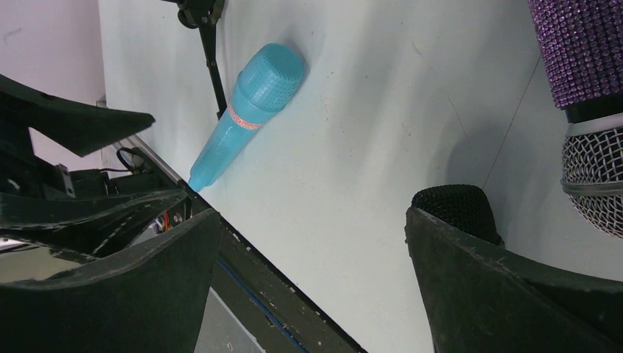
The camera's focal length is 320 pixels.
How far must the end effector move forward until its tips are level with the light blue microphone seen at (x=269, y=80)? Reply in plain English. The forward offset of the light blue microphone from the gripper's fingertips along the tool axis is 12.3 cm.
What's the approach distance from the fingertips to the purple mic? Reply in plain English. The forward distance from the fingertips along the tool axis to the purple mic is 3.6 cm.
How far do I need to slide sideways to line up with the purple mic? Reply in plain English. The TCP must translate sideways to align with the purple mic, by 9.8 cm right.
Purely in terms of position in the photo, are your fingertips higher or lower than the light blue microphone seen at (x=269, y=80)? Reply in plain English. In the photo, the fingertips appear lower than the light blue microphone seen at (x=269, y=80).
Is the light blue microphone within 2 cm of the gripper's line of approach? No.
